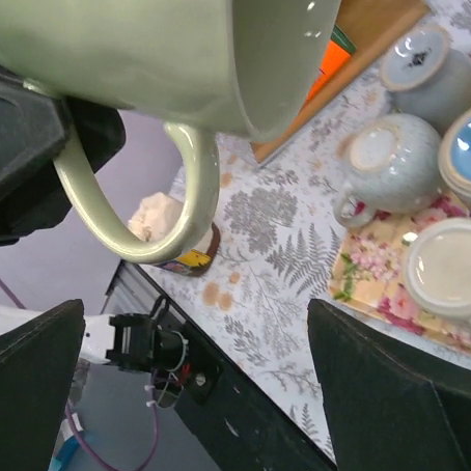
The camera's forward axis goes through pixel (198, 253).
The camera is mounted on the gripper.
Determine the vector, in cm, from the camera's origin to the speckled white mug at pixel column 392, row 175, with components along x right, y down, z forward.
(18.5, -7.4, 38.5)
